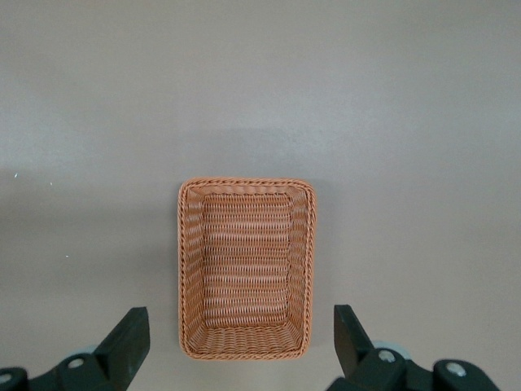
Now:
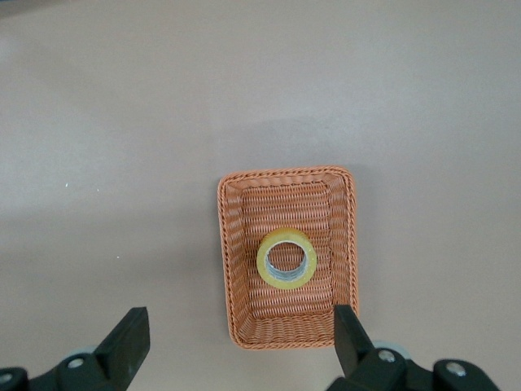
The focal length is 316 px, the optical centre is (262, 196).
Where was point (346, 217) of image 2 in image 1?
[305, 231]
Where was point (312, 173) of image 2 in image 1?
[275, 184]
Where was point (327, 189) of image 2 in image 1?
[290, 202]
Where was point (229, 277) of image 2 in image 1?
[183, 284]
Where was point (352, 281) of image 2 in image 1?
[306, 295]
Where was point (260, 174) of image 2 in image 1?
[224, 182]
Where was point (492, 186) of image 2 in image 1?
[444, 211]
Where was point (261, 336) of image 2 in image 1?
[212, 345]
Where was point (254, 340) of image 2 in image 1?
[204, 349]
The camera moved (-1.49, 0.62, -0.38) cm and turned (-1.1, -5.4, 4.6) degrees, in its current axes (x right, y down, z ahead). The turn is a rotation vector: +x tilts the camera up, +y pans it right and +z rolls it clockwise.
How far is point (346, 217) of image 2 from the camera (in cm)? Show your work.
Match in image 1: (305, 231)
Lens distortion: small
With the camera's turn undone = (305, 231) rotated by (1.1, 5.4, -4.6) degrees = (338, 221)
Disparity in x = 338 - 346 = -8 px, too small to triangulate
Depth ≈ 56.9 cm
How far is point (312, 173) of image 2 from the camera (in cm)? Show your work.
Match in image 1: (275, 184)
Lens distortion: small
With the camera's turn undone = (275, 184) rotated by (1.1, 5.4, -4.6) degrees = (304, 176)
Disparity in x = 304 - 312 = -8 px, too small to triangulate
Depth ≈ 55.4 cm
